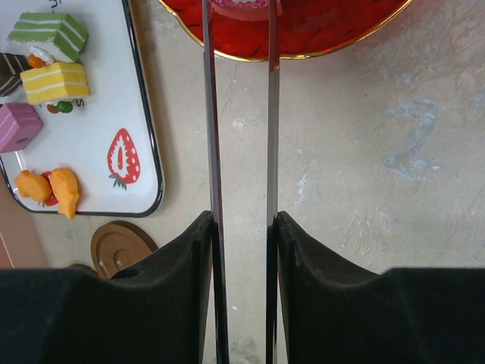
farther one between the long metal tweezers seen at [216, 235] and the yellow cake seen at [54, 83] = The yellow cake
